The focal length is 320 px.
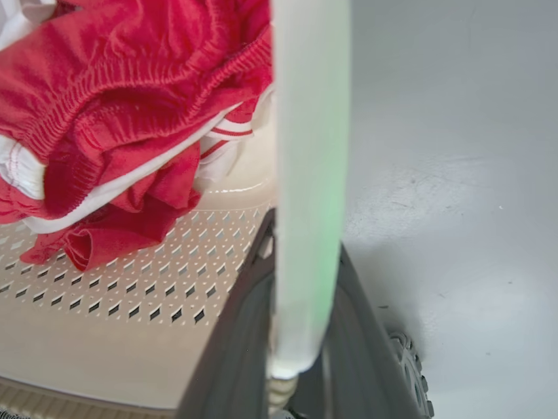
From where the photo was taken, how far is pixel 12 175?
169mm

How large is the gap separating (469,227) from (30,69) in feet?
1.275

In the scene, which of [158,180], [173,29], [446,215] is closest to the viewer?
[173,29]

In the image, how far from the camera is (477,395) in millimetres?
482

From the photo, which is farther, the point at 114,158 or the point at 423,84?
the point at 423,84

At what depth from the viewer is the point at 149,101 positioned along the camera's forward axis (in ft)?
0.553

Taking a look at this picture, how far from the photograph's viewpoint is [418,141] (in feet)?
1.010

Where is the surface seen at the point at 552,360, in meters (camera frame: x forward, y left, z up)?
(0.414, -0.367, -0.204)

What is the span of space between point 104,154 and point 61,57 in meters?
0.051

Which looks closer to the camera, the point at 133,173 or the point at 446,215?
the point at 133,173

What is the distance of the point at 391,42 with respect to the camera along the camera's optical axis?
26.9cm

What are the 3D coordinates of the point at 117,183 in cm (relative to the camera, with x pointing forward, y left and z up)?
(19.2, 9.5, 1.6)

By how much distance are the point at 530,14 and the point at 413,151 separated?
0.140 metres

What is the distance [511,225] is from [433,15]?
228 millimetres

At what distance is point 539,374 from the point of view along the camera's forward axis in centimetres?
43.2

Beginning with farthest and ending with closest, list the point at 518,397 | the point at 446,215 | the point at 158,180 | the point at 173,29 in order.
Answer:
the point at 518,397 → the point at 446,215 → the point at 158,180 → the point at 173,29

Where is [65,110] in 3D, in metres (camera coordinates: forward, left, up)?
(0.159, 0.105, 0.049)

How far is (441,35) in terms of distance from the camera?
25.7cm

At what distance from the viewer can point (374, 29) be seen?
266 mm

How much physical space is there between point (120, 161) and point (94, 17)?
2.90 inches

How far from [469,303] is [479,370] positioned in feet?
0.439

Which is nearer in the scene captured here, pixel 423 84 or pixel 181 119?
pixel 181 119

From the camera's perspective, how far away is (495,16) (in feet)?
0.792
